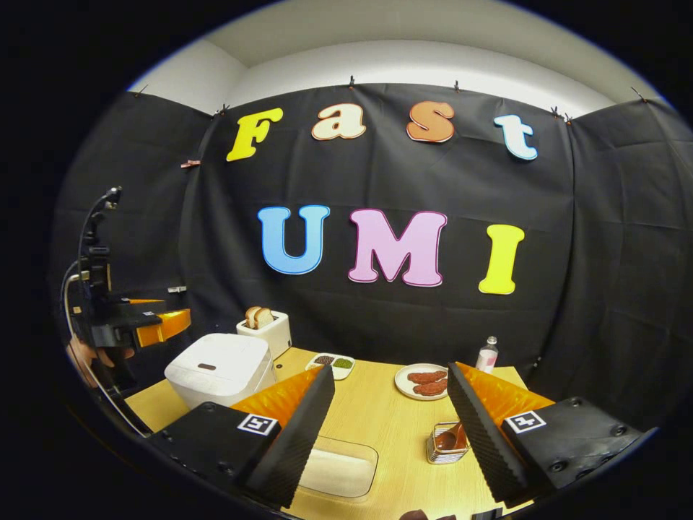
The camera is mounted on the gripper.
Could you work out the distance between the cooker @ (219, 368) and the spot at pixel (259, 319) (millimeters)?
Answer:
They're about 333 mm apart.
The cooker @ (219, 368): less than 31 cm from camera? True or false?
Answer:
false
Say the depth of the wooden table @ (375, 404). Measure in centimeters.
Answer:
Approximately 53.3 cm.
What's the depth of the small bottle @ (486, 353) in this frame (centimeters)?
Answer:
Looks like 54.7 cm.
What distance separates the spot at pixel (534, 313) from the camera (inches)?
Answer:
Looks like 27.6 in.
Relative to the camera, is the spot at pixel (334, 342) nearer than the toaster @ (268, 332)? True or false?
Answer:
false
